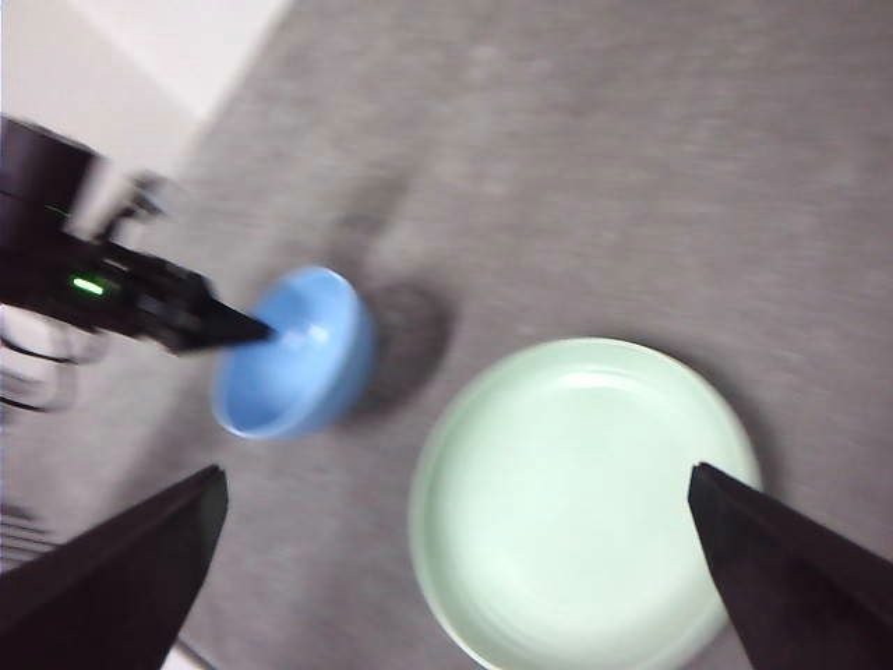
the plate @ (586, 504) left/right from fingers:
Right: 76 millimetres.
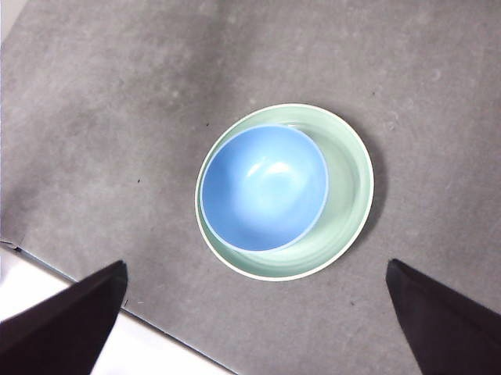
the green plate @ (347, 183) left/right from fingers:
Right: 98 millimetres.
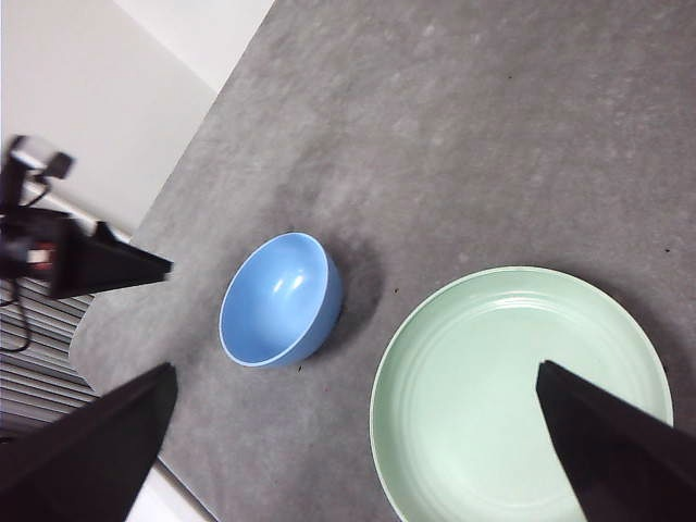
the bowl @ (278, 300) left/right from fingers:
Left: 82 millimetres.
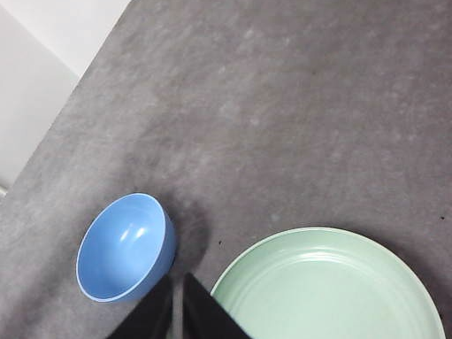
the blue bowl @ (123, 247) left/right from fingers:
Left: 69 millimetres.
